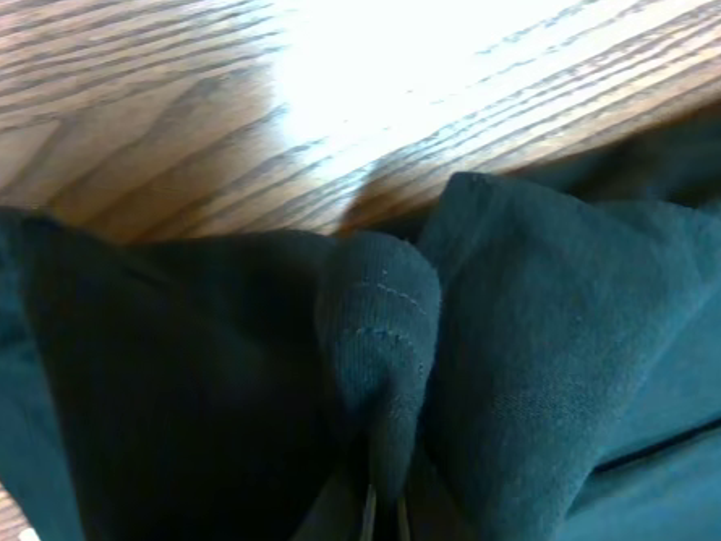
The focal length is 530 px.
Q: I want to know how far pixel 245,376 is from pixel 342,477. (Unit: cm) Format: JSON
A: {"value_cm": 13.6}
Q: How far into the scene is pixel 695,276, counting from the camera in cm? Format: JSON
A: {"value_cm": 21.9}
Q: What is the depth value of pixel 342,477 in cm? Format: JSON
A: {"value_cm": 7.4}
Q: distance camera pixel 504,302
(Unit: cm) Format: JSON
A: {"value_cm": 21.2}
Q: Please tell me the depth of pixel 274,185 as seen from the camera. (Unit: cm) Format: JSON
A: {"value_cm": 20.7}
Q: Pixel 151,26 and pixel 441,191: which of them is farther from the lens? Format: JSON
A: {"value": "pixel 441,191"}
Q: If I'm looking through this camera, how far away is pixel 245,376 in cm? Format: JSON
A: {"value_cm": 20.4}
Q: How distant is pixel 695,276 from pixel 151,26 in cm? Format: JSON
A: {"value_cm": 23.6}
